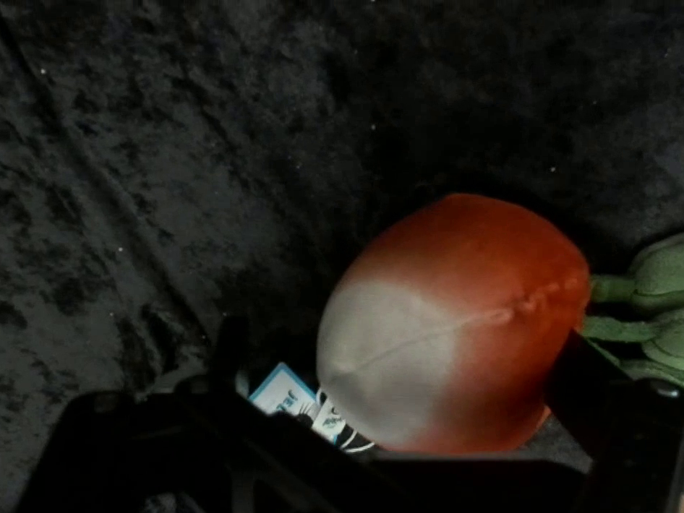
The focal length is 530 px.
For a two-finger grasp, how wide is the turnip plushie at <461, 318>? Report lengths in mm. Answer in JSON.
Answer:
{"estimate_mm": 61}
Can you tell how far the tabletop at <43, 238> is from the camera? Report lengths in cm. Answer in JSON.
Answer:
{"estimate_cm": 18.6}
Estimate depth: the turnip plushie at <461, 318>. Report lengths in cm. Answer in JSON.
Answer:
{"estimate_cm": 13.2}
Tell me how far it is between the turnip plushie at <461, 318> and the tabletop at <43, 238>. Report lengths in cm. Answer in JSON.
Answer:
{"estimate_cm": 14.2}
